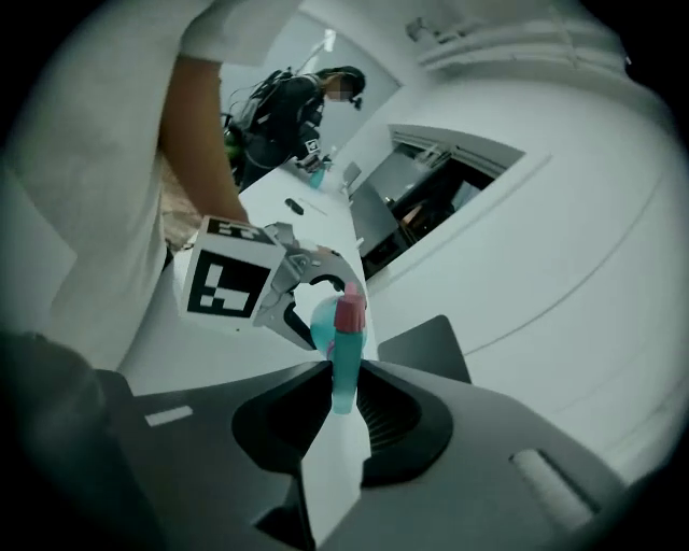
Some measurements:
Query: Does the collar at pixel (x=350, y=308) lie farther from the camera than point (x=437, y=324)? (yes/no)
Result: no
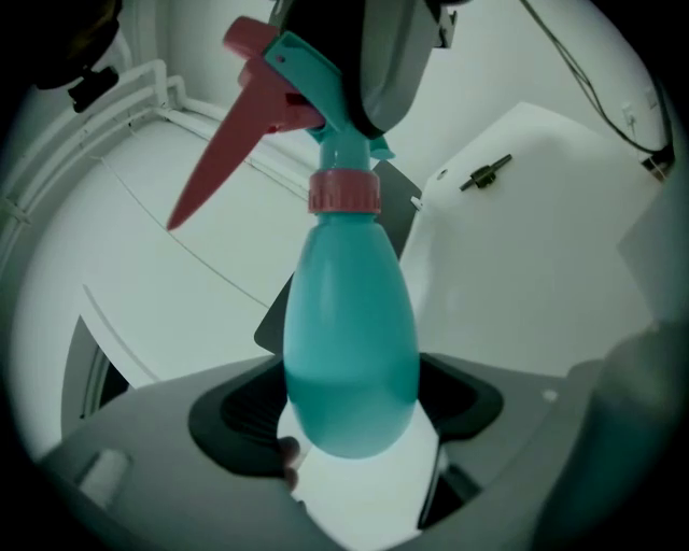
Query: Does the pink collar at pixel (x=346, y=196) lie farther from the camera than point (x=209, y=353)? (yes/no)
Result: no
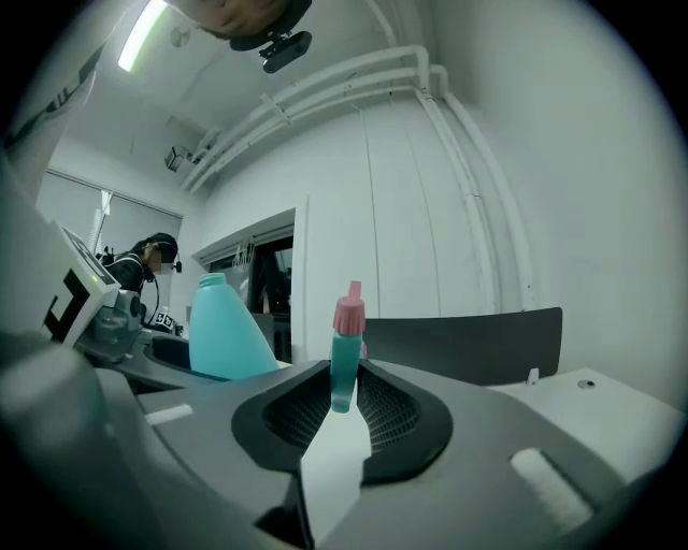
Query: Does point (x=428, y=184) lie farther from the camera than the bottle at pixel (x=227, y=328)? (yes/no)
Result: yes
